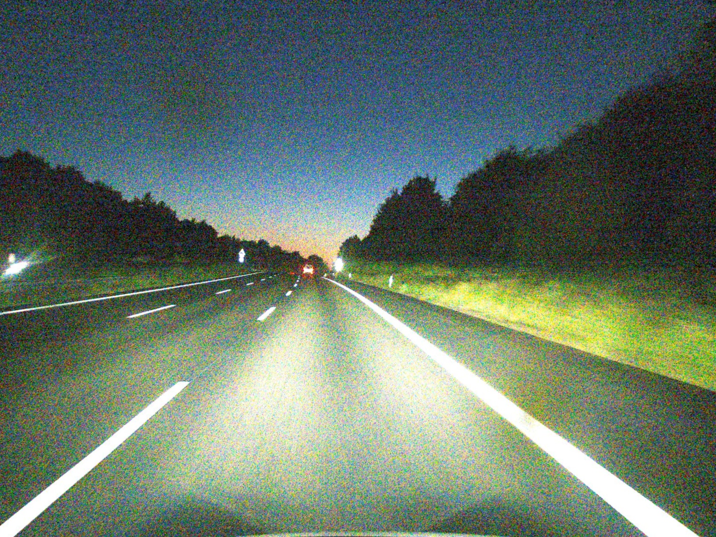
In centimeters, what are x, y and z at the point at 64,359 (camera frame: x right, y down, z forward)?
(-476, 140, 1161)

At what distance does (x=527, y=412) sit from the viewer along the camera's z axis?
7797 mm

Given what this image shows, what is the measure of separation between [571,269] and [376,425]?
730 inches

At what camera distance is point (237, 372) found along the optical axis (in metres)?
10.4

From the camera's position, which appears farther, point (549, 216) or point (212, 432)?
point (549, 216)

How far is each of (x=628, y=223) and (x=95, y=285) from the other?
25.0 meters

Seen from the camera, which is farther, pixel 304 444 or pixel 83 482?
pixel 304 444

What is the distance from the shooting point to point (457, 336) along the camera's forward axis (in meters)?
16.5

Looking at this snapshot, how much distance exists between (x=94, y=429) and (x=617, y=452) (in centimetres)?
471

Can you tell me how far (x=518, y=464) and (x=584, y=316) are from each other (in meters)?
11.3

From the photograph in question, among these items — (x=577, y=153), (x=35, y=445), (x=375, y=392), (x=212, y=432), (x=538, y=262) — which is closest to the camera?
(x=35, y=445)

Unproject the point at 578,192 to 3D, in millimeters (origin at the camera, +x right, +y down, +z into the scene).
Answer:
(9168, -3022, 30238)

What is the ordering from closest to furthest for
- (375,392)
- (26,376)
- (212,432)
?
1. (212,432)
2. (375,392)
3. (26,376)

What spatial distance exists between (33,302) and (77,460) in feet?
77.1

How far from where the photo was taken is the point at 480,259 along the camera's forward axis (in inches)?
1751

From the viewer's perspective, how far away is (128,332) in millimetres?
15988

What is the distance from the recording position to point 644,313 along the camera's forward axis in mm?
14198

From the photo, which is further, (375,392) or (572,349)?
(572,349)

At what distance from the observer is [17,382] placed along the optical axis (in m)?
9.19

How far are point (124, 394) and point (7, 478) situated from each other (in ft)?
11.2

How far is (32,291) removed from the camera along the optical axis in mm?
27989

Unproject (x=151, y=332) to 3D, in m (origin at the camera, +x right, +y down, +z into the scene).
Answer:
(-4.68, 1.38, 16.23)

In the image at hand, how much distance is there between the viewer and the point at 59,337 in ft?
48.9
